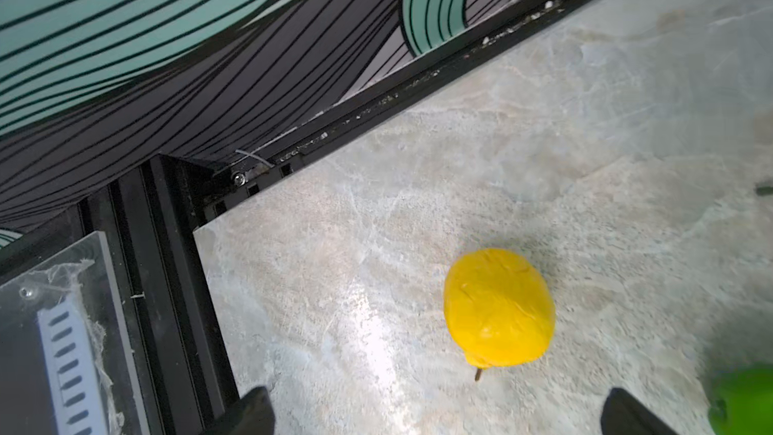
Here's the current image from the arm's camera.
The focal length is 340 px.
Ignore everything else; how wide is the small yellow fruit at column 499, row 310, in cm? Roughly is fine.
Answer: I'd estimate 5cm.
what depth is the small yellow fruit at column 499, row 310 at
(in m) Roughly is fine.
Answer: Close to 0.15m.
